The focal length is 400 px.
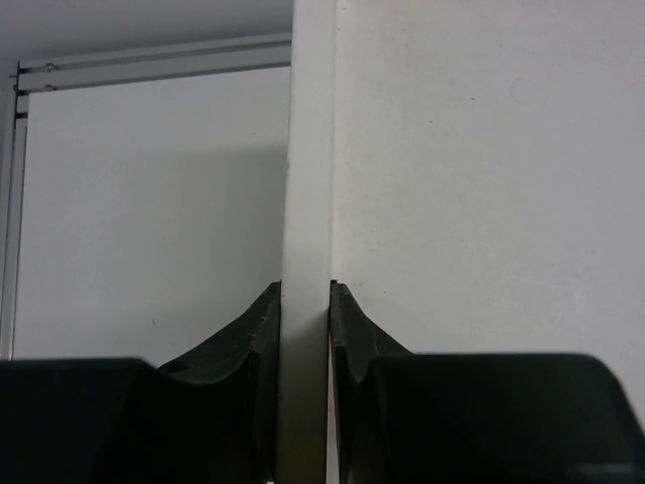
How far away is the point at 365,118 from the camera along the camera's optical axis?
6.50 inches

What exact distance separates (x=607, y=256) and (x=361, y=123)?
11.3cm

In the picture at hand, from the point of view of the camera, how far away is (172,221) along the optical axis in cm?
41.5

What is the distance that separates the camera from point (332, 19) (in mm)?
141

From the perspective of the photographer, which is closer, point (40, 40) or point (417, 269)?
point (417, 269)

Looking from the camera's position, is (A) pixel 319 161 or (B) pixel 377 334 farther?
(A) pixel 319 161

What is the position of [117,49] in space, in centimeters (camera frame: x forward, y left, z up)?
(48.2, 25.8, 23.7)

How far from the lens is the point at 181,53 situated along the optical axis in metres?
0.464

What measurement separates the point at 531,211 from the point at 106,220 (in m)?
0.410

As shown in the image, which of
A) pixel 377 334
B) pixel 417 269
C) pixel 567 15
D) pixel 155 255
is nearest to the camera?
pixel 377 334

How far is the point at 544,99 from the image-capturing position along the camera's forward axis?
169 mm

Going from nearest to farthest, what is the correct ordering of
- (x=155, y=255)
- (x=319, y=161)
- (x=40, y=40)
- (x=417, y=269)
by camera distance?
1. (x=319, y=161)
2. (x=417, y=269)
3. (x=155, y=255)
4. (x=40, y=40)

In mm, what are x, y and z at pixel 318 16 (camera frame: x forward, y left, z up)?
(141, 3, 81)

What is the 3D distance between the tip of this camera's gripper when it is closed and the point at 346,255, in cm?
2.1

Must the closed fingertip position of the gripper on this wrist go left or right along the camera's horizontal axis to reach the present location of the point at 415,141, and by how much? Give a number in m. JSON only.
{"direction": "right", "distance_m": 0.044}

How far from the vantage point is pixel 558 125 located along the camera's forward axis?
16.7 centimetres

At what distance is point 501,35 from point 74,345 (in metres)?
0.442

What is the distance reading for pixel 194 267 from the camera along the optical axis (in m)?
0.405

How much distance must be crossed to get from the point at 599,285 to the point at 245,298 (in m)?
0.310

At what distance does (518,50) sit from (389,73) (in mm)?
59

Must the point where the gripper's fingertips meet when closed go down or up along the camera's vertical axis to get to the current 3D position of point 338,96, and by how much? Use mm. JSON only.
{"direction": "up", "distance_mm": 80}

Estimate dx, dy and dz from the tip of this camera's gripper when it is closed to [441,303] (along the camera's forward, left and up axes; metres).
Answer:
(0.005, -0.052, -0.005)

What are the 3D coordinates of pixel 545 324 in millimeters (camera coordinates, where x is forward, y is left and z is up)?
(153, -86, -32)

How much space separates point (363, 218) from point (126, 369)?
5.16 inches

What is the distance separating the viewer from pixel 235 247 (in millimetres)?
408

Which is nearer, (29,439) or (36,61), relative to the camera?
(29,439)

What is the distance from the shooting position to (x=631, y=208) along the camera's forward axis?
16.2 cm
